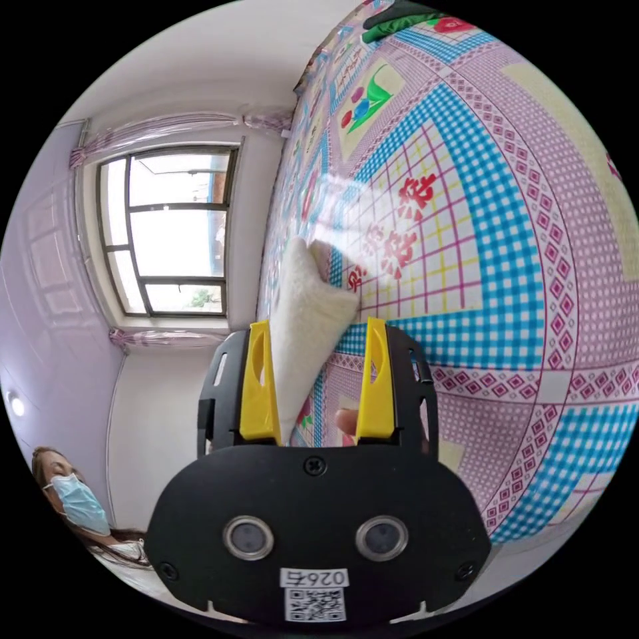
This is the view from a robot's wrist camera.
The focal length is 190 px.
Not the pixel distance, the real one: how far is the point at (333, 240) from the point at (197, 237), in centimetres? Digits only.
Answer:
220.0
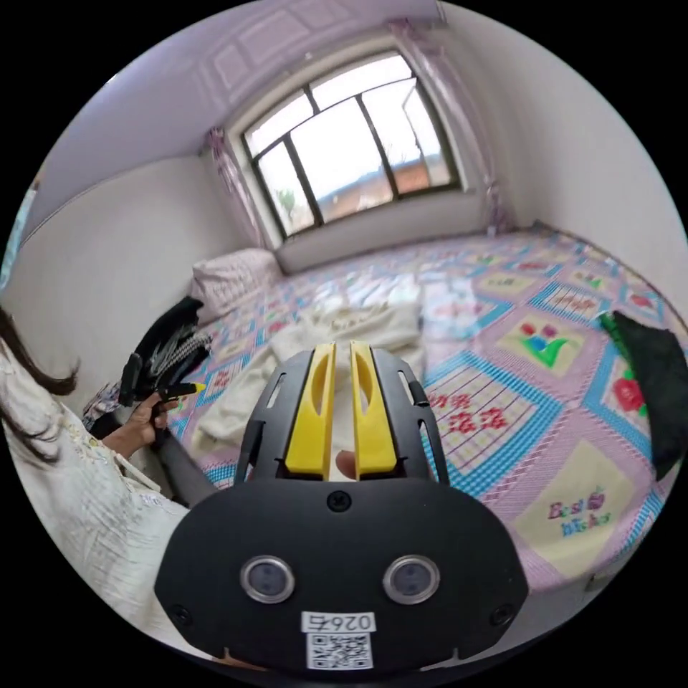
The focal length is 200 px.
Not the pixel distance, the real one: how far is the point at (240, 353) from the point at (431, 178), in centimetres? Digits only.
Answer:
222.8
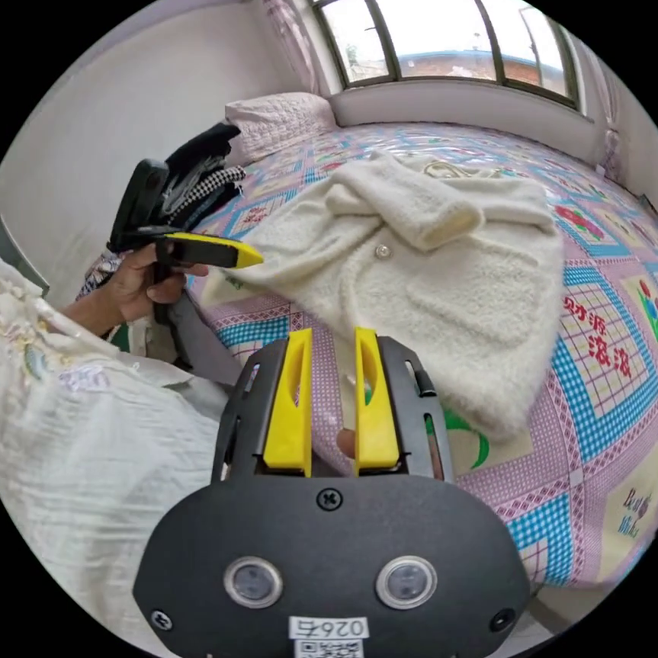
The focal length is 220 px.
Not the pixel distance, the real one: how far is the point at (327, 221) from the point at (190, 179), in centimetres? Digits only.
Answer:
78.7
